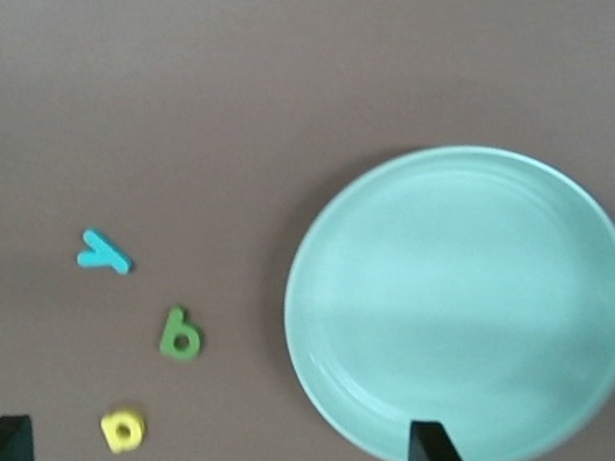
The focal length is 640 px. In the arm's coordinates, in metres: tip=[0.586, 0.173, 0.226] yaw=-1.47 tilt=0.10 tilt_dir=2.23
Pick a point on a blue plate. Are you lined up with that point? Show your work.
Blue plate: at (460, 286)
Going straight down, the gripper lands at: (280, 235)
Offset right in the image ≈ 0.109 m
Offset up in the image ≈ -0.030 m
Image right, in the arm's axes = (cos(yaw), sin(yaw)) = (cos(-1.47), sin(-1.47)) = (0.101, -0.995)
Image up, in the arm's axes = (-sin(yaw), cos(yaw)) = (0.995, 0.101)
Move = offset right · image right + offset up · image up = 0.109 · (0.101, -0.995) + (-0.030) · (0.995, 0.101) = (-0.019, -0.111) m
Target = tip + move = (0.586, 0.173) + (-0.019, -0.111) = (0.567, 0.062) m
Distance to move = √((-0.019)² + (-0.111)²) = 0.113 m
Lined up (within 0.02 m)? 0.113 ≥ 0.02, so no
